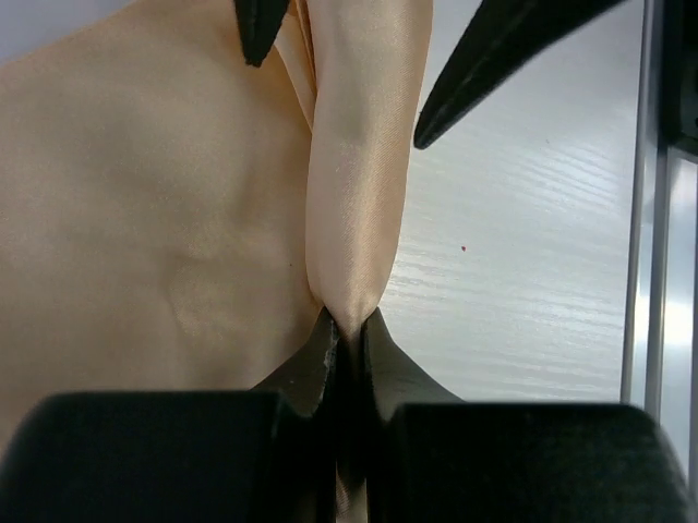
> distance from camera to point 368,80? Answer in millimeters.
143
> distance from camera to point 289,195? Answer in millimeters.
158
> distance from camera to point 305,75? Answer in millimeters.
156
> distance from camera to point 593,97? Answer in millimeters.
214
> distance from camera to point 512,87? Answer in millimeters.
198
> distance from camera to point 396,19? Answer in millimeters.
149
